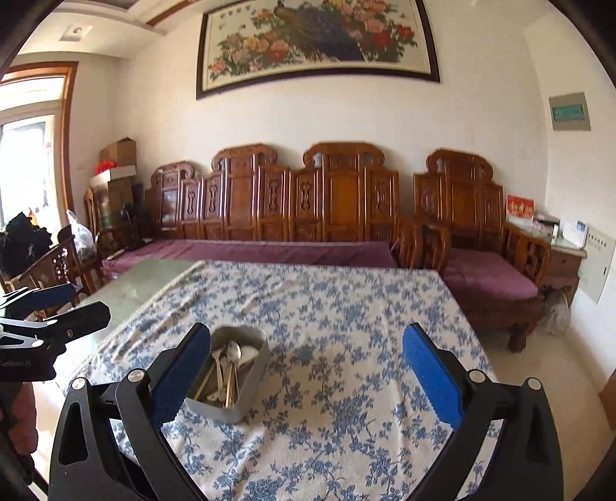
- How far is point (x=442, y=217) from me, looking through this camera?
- 1.330 m from the camera.
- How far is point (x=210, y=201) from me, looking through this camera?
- 1.649 m from the camera.
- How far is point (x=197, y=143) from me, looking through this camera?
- 1.585 m from the camera.
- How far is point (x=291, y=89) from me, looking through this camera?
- 1.329 m from the camera.
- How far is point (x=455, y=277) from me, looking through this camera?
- 0.923 m from the camera.
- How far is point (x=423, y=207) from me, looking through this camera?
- 1.356 m from the camera.
